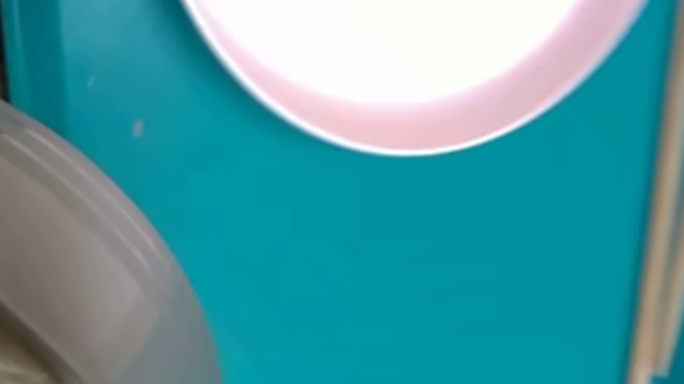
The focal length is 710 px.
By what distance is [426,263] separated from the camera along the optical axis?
286mm

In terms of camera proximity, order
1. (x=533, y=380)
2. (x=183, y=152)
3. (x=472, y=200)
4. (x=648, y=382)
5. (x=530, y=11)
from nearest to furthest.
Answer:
(x=183, y=152), (x=530, y=11), (x=472, y=200), (x=533, y=380), (x=648, y=382)

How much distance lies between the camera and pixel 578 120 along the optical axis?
11.85 inches

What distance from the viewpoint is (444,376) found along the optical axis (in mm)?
309

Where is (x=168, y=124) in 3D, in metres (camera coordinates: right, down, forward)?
(-0.056, -0.022, 0.220)

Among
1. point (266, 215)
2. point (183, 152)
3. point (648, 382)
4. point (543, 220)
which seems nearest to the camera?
point (183, 152)

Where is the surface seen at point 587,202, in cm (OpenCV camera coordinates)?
(10.1, 0.5, 31.7)

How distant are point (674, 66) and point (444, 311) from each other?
0.137 m

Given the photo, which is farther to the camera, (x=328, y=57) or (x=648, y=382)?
(x=648, y=382)

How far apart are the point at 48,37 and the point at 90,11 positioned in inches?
0.58

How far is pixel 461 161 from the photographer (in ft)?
0.918

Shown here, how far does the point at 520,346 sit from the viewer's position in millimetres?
325

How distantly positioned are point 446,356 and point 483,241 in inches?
2.04

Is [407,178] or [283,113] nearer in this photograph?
[283,113]

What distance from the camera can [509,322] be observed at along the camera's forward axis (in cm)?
31.7

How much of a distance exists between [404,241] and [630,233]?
0.383 feet

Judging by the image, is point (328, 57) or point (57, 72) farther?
point (328, 57)

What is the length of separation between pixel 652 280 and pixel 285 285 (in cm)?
18.3

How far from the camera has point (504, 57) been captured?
267 millimetres

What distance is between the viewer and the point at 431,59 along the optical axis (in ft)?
0.834

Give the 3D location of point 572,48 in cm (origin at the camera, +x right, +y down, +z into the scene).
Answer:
(8.0, -5.1, 26.8)

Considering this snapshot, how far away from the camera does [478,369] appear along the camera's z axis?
317mm

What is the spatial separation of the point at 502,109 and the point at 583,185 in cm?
7.4
